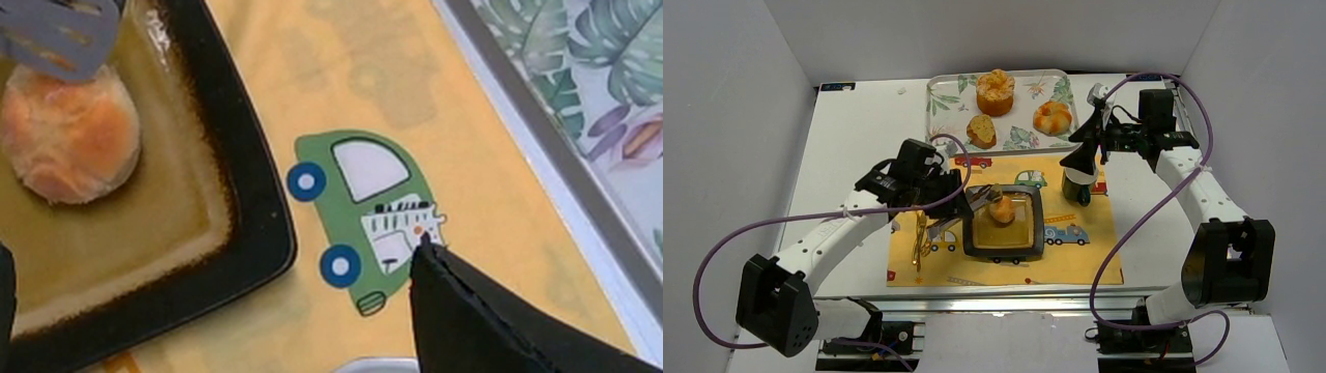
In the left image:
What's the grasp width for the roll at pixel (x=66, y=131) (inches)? 2.4 inches
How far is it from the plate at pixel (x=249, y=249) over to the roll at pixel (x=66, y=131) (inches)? 3.7 inches
